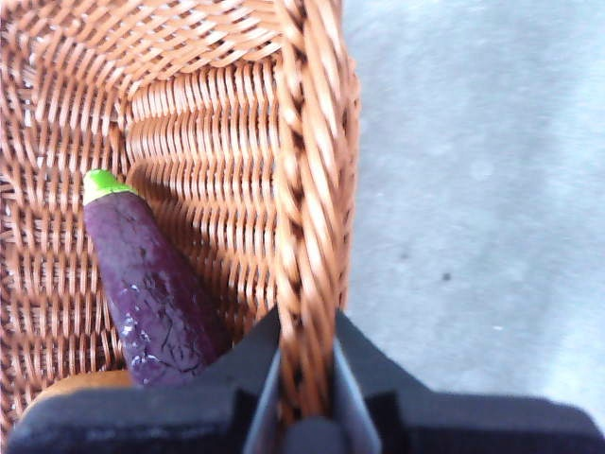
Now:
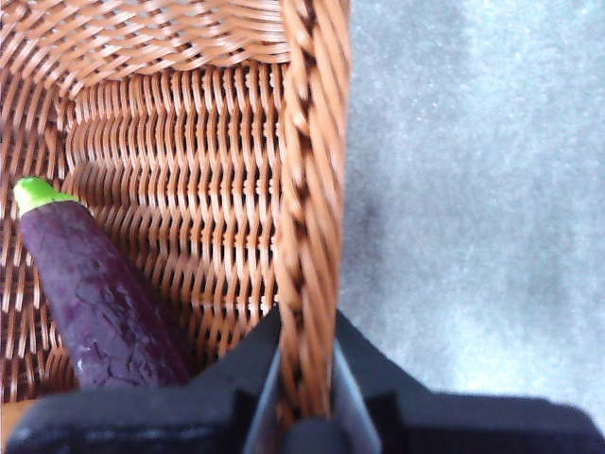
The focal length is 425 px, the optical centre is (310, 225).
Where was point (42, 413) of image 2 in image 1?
on the gripper
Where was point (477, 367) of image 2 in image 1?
out of view
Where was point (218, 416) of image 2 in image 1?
on the gripper
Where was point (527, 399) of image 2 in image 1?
on the gripper
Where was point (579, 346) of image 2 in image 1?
out of view
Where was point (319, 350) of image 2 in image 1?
moved
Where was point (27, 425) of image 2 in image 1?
on the gripper
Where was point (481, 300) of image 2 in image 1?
out of view
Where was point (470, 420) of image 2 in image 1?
on the gripper
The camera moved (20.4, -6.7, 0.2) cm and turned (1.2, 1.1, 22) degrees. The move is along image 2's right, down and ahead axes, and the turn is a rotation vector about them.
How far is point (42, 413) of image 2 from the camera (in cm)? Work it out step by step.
Match in image 1: it moves with the camera, so can't triangulate
Estimated depth ≈ 5.3 cm
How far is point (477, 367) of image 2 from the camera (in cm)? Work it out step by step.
Match in image 1: out of view, so can't triangulate
Estimated depth ≈ 14.8 cm
